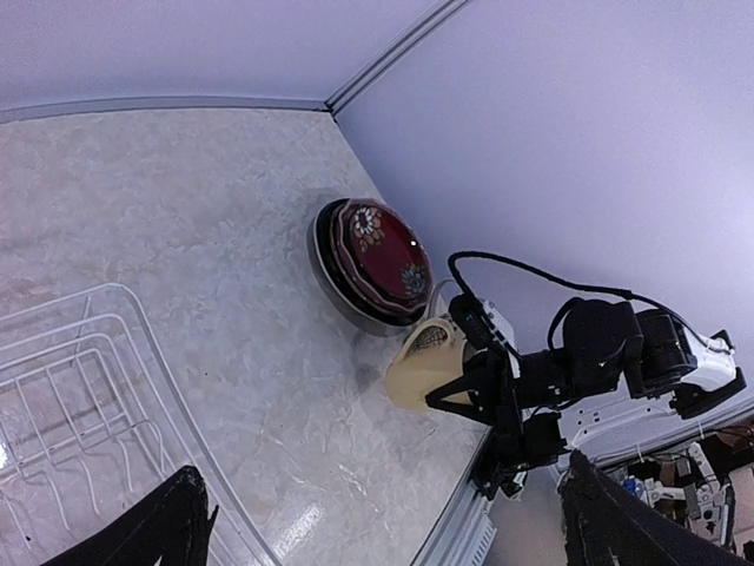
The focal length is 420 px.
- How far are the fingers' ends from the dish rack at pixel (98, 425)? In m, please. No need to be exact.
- 0.32m.
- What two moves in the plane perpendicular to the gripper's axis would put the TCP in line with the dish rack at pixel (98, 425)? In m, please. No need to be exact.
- 0.24m to the left, 0.15m down.
